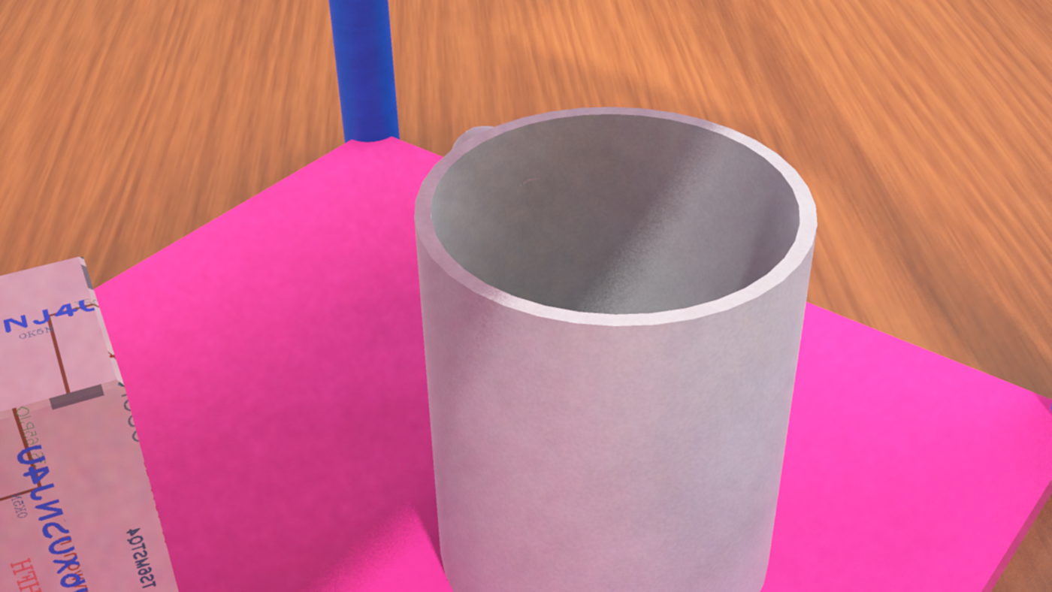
Which is the more distant of the spot at (908, 406) and the spot at (570, 361)?
A. the spot at (570, 361)
B. the spot at (908, 406)
B. the spot at (908, 406)
what depth is the mug @ (610, 399) at
A. 21.7 centimetres
B. 11.6 centimetres
C. 40.5 centimetres
A. 21.7 centimetres
Work out how far the spot at (697, 453) is from the camera's viewpoint.
A. 22.8 centimetres
B. 7.2 centimetres
C. 12.9 centimetres
A. 22.8 centimetres
the depth at the spot at (845, 563)?
A. 13.9 centimetres
B. 28.2 centimetres
B. 28.2 centimetres
Camera distance of the spot at (631, 178)?
A. 27.2 centimetres
B. 12.2 centimetres
C. 18.2 centimetres
A. 27.2 centimetres
Using depth, how far is the spot at (631, 178) from the mug @ (610, 399)?
A. 19.9 centimetres
B. 7.0 centimetres
C. 11.8 centimetres
B. 7.0 centimetres
